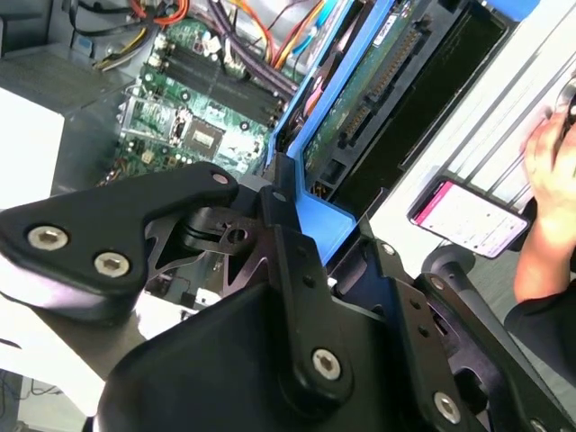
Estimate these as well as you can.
1. What's the depth of pixel x=98, y=278 in this frame?
0.063 m.
2. Tell which is farther away: pixel x=548, y=417 or the phone at x=468, y=217.
The phone at x=468, y=217.
3. How long would a straight line from pixel x=112, y=313 to the disk at x=378, y=81 be?
0.105 m.
